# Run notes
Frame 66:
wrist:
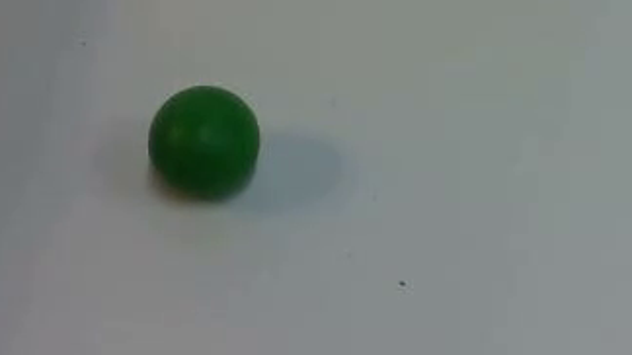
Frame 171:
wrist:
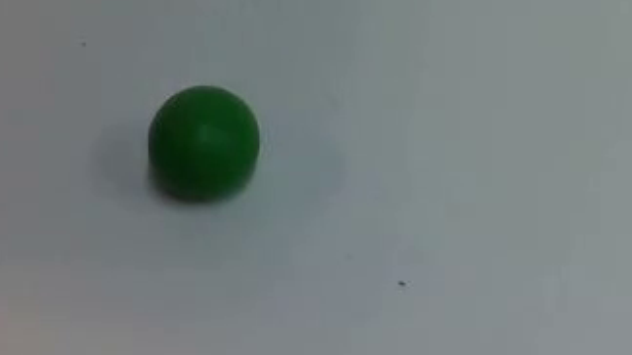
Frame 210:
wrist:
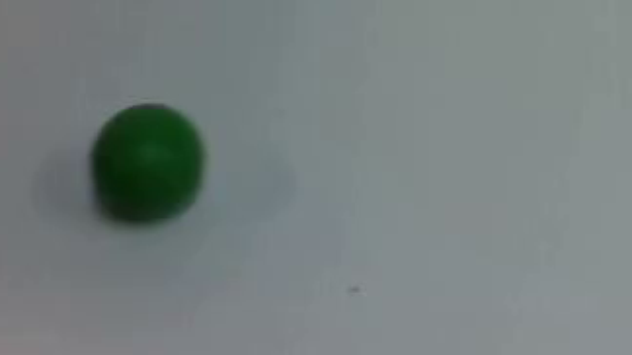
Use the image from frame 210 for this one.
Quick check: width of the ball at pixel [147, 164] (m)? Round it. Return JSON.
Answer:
{"answer_m": 0.04}
